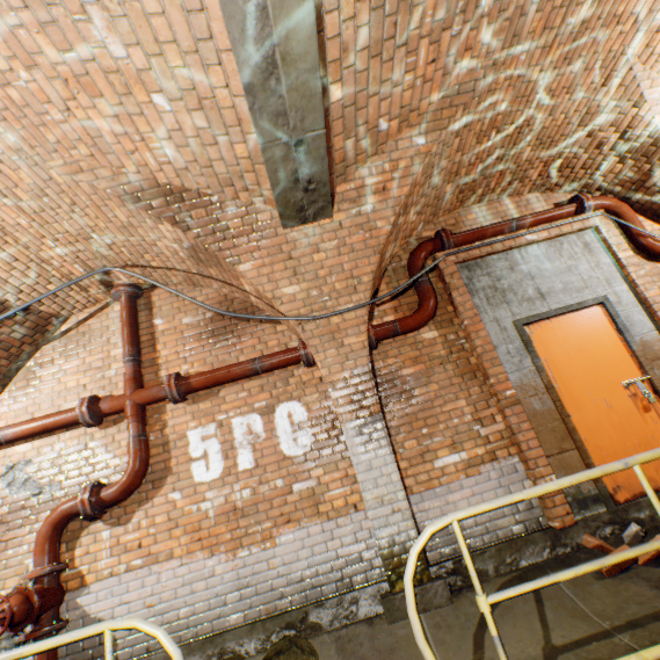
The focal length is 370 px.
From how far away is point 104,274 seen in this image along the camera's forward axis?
4.69m

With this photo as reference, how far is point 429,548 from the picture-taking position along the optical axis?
145 inches

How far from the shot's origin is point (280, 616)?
11.4 feet

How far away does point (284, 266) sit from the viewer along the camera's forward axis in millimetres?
4231

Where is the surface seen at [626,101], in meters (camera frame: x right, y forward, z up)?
(3.30, 4.12, 2.53)

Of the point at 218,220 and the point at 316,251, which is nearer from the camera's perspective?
the point at 218,220

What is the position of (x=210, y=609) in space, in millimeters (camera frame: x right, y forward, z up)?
(-1177, 3606, -2769)

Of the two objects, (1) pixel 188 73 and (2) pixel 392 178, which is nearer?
(1) pixel 188 73

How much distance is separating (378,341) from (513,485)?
7.14ft

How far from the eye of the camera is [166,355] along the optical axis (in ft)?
15.6

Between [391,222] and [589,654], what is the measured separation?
4.04 meters

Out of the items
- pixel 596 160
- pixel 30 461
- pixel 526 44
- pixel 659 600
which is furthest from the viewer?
pixel 596 160

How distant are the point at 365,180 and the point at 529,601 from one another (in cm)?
425

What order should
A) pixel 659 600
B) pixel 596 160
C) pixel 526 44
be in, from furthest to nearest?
pixel 596 160
pixel 526 44
pixel 659 600

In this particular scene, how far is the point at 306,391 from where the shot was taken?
4439mm

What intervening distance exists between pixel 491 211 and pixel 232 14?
4187 millimetres

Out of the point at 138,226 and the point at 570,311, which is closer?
the point at 138,226

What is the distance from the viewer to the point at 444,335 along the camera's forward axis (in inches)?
181

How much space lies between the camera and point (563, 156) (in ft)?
15.8

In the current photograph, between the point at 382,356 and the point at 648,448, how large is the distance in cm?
303

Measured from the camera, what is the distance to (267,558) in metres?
3.75

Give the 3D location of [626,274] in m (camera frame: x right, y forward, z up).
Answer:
(3.79, 4.64, 0.70)

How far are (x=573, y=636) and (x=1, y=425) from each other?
615cm
